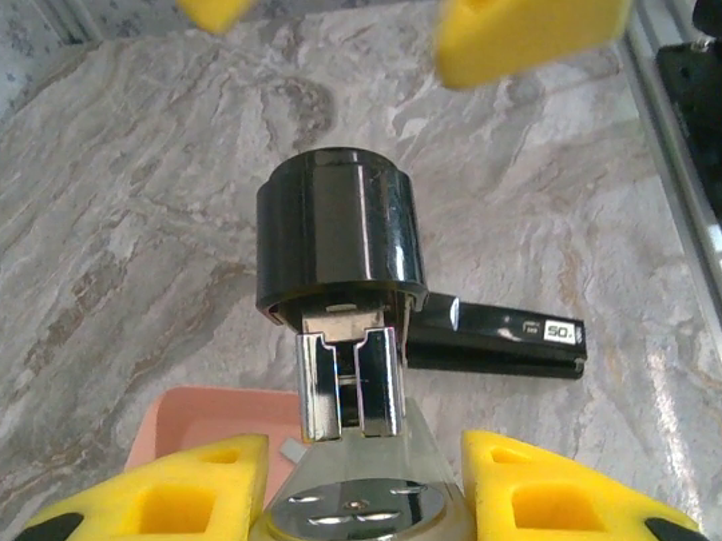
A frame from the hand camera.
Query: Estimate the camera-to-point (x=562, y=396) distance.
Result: about 340 mm
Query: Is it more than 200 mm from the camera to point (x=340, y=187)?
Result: no
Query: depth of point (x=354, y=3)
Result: about 715 mm
